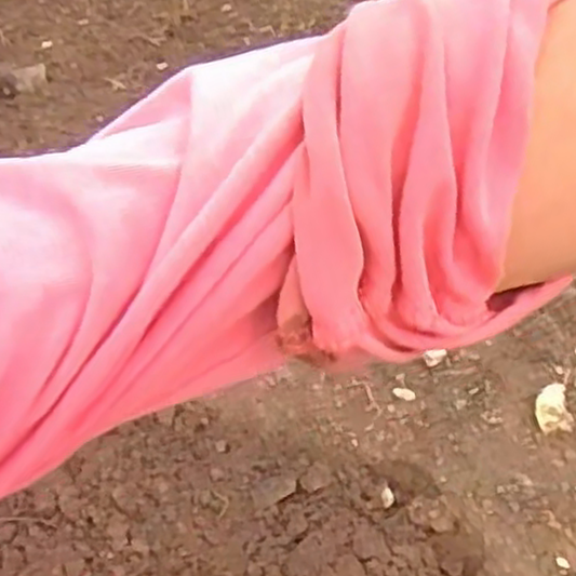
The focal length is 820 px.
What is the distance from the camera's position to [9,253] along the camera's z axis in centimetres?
17.5

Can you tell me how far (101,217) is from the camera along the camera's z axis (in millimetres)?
183

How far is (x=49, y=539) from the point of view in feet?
4.660

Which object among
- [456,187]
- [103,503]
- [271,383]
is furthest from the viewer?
[271,383]

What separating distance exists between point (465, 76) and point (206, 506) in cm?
138.3

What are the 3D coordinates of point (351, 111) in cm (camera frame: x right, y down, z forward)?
(1.3, -3.7, 17.4)

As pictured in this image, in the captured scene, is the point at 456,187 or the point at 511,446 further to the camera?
the point at 511,446

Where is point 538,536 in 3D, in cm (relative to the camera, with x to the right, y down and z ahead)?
(44.7, 44.3, 143.7)

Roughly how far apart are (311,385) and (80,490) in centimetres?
54.0

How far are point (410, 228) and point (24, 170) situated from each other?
0.087 metres

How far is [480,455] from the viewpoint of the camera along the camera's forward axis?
1.569m

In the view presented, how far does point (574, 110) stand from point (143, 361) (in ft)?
0.355

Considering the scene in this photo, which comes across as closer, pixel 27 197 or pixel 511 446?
pixel 27 197

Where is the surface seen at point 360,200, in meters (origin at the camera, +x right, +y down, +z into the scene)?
(0.015, -0.018, 0.175)

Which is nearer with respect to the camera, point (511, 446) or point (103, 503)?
point (103, 503)

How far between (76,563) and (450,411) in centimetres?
79.3

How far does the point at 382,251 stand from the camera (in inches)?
7.17

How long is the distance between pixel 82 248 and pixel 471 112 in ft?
0.289

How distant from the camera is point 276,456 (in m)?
1.602

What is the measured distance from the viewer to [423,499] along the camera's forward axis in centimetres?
150.0

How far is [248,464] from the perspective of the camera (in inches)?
62.79

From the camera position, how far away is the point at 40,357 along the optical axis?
0.564 ft

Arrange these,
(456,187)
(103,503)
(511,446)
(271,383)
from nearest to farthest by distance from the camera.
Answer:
(456,187) < (103,503) < (511,446) < (271,383)
